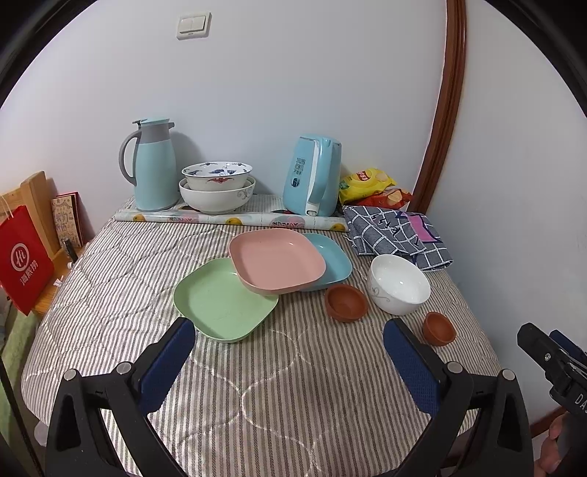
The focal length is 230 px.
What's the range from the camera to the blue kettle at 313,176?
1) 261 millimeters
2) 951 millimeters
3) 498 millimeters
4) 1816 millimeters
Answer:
3
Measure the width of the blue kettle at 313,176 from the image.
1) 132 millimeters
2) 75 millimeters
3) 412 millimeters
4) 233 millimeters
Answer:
1
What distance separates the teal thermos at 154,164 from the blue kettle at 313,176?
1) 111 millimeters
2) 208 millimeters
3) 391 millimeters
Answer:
3
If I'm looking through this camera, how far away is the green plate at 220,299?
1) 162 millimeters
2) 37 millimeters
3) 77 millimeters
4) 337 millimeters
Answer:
4
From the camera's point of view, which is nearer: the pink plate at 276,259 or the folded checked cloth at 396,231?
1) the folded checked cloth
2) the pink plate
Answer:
2
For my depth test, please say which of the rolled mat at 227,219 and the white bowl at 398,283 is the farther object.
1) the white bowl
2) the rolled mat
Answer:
2
